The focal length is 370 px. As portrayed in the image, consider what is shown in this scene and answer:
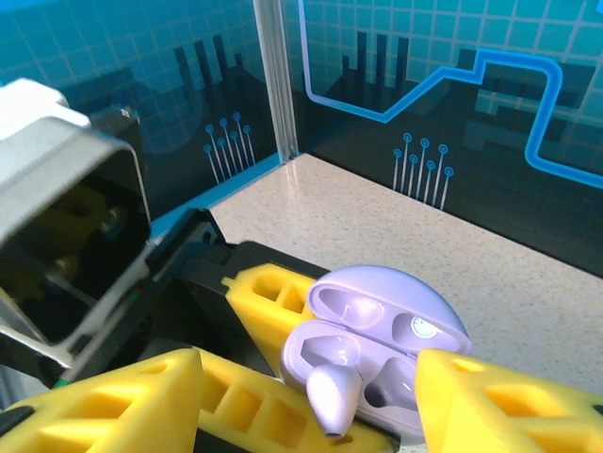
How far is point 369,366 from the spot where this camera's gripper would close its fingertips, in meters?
0.019

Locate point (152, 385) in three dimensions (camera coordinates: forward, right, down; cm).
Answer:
(7.1, -2.9, 3.0)

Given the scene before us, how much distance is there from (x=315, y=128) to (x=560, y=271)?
0.571 metres

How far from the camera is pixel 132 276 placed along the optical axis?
0.434ft

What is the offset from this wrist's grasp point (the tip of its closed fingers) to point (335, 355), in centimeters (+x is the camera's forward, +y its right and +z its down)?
(1.2, 0.8, 0.1)

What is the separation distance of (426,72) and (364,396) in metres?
0.621

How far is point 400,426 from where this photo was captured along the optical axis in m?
0.096

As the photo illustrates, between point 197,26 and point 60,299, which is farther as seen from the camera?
point 197,26

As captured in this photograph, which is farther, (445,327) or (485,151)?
(485,151)

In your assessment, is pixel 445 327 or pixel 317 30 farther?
pixel 317 30

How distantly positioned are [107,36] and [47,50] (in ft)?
0.307

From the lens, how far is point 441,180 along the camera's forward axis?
688 mm

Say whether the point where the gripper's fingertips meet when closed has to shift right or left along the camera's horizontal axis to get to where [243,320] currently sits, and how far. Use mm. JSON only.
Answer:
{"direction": "left", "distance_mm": 22}

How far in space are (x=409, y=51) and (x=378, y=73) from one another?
0.249 feet

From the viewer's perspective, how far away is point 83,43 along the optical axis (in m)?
0.582

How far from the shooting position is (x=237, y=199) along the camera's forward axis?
81.2 cm

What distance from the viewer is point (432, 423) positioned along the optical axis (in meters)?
0.082

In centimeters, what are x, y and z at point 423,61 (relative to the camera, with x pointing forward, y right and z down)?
(59.9, 19.7, -27.5)

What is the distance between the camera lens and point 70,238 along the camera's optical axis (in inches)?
3.22

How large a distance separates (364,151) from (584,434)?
77.0 cm

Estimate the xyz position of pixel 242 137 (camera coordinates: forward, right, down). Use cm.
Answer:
(87.4, -14.3, -22.0)

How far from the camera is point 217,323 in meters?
0.143

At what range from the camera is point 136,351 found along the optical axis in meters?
0.119

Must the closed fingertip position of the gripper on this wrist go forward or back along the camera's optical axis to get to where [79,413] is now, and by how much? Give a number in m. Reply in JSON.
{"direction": "back", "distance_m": 0.025}

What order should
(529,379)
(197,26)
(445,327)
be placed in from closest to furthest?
(529,379) < (445,327) < (197,26)

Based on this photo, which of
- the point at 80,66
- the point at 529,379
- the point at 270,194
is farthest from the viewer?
the point at 270,194

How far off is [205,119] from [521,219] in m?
0.639
